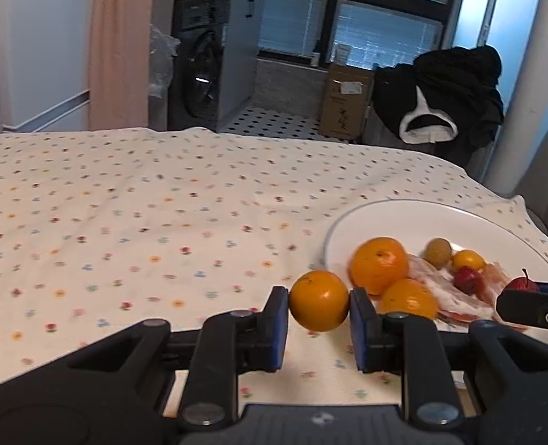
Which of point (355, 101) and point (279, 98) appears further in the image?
point (279, 98)

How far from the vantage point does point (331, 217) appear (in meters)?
0.364

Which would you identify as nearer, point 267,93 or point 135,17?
point 135,17

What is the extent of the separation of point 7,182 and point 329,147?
1.336ft

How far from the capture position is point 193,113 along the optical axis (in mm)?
1847

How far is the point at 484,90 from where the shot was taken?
3.447 feet

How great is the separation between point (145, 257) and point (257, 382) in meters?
0.137

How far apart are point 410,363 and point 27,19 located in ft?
3.379

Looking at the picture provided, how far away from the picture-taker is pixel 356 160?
50.4 cm

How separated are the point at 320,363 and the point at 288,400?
35 mm

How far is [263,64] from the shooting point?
2659mm

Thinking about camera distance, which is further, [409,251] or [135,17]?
[135,17]

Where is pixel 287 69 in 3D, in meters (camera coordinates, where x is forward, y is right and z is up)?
(2.644, 0.076, 1.065)

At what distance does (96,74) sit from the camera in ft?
3.469

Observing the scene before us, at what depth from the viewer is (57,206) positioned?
13.28 inches

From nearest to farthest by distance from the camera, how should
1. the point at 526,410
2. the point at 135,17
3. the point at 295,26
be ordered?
the point at 526,410 → the point at 135,17 → the point at 295,26

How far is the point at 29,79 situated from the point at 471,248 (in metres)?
1.003

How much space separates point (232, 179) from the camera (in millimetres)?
405

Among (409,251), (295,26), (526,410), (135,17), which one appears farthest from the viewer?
(295,26)

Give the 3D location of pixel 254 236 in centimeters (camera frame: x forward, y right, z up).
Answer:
(33.7, -1.7, -1.1)

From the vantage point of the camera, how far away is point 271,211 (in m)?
0.373

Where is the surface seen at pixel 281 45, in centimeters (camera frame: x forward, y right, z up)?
(267.6, 3.4, 126.6)

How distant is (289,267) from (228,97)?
2.195 metres
